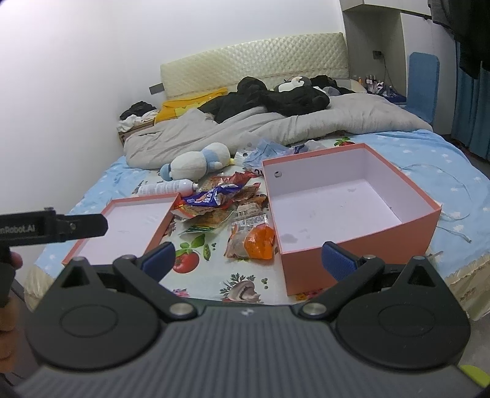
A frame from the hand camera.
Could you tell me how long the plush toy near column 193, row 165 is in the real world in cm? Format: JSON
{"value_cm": 27}
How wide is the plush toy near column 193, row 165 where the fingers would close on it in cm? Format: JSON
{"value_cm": 10}
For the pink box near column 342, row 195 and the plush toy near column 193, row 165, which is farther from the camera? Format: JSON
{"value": "plush toy"}
